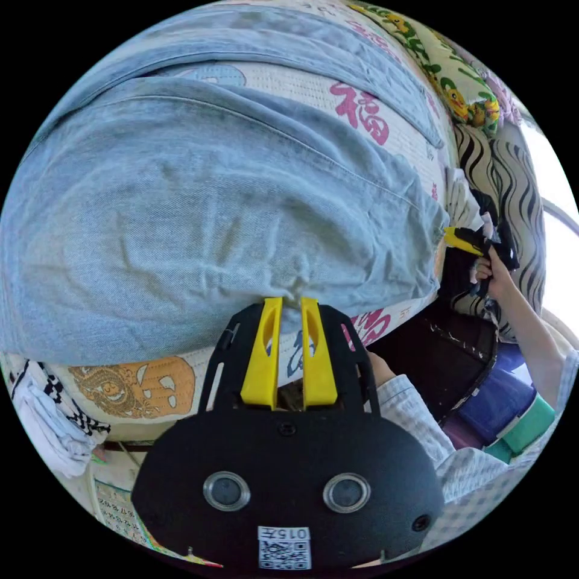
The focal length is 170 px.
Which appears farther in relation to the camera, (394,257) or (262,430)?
(394,257)

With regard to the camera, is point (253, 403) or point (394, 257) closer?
point (253, 403)

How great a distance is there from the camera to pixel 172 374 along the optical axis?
15.8 centimetres

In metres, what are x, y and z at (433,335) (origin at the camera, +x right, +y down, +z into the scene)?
(0.671, 0.187, 0.616)

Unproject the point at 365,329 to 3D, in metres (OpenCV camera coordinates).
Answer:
(0.143, 0.066, 0.307)

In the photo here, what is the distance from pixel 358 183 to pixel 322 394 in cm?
21.0

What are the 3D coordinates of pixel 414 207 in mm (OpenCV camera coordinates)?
(221, -158, 231)

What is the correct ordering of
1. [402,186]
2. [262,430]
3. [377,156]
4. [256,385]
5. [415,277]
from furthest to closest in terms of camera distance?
[415,277], [402,186], [377,156], [256,385], [262,430]

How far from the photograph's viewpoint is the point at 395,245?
241mm

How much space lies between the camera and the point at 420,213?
23.9 centimetres

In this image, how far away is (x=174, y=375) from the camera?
0.520 feet

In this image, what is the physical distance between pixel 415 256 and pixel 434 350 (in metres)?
0.59

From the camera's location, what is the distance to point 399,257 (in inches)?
10.02

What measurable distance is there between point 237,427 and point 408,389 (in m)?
0.44

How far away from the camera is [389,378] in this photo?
0.35 metres

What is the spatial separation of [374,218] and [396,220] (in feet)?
0.20

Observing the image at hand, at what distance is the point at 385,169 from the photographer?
0.553 ft

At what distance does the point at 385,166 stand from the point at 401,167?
5.1 cm

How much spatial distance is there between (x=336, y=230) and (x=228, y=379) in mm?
159

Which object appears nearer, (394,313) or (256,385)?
(256,385)

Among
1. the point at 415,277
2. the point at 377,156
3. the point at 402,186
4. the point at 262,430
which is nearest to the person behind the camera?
the point at 262,430

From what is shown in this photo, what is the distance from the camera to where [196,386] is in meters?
0.17

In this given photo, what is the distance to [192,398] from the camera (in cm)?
17.2
